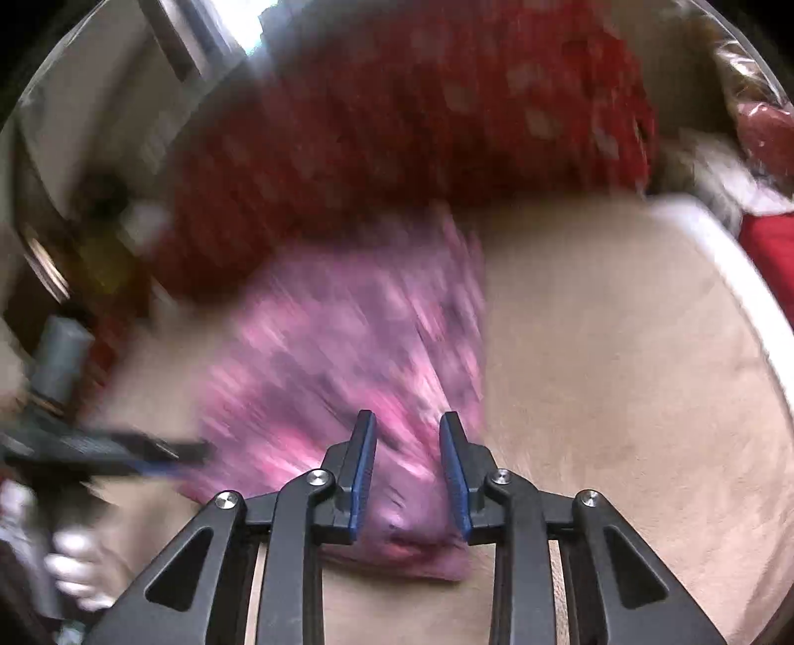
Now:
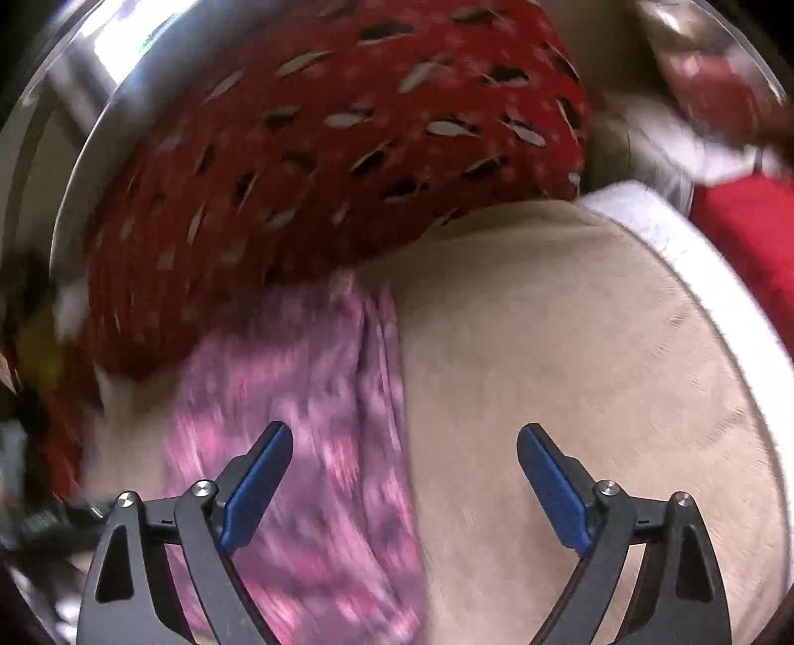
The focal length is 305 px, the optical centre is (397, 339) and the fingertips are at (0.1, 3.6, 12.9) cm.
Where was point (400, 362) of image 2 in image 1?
[484, 296]
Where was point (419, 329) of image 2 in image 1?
[499, 272]
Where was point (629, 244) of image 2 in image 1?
[683, 245]
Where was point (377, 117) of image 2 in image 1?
[480, 97]
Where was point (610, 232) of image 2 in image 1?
[666, 233]
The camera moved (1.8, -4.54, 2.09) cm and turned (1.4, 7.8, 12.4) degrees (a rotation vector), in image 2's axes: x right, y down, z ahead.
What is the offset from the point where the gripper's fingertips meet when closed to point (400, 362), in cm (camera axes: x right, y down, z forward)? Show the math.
Match in image 1: (484, 296)
Lens distortion: small
With the camera's turn undone = (484, 296) rotated by (-1.4, -7.8, -12.4) degrees = (431, 292)
Parallax in y = 292 - 362 = -70 px
Pixels from centre = 292 - 339 = -47 px
Depth = (focal length · move down - pixels from centre · move ahead) / parallax = (305 · (-4.54) - (-47) · 2.09) / (-70) = (-1384.7 - (-98.23)) / (-70) = -1286.47 / (-70) = 18.4 cm
Right of the camera = (x - centre x) · depth / focal length = (400 - 397) · 18.4 / 305 = 0.2 cm
Down from the camera = (y - centre y) · depth / focal length = (362 - 339) · 18.4 / 305 = 1.4 cm
From the fingertips = (right, down, depth) - fingertips = (0.2, 1.4, 18.4) - (0.1, 3.6, 12.9) = (0.1, -2.2, 5.5) cm
Would the fingertips close on that exact spot? no
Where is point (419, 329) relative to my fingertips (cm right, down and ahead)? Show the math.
Match in image 1: (499, 272)
Lens distortion: too large to triangulate
Depth ≈ 19.7 cm
Right of the camera = (x - centre x) · depth / focal length = (419 - 397) · 19.7 / 305 = 1.4 cm
Down from the camera = (y - centre y) · depth / focal length = (329 - 339) · 19.7 / 305 = -0.6 cm
From the fingertips = (right, down, depth) - fingertips = (1.4, -0.6, 19.7) - (0.1, 3.6, 12.9) = (1.3, -4.2, 6.8) cm
Would the fingertips close on that exact spot? no
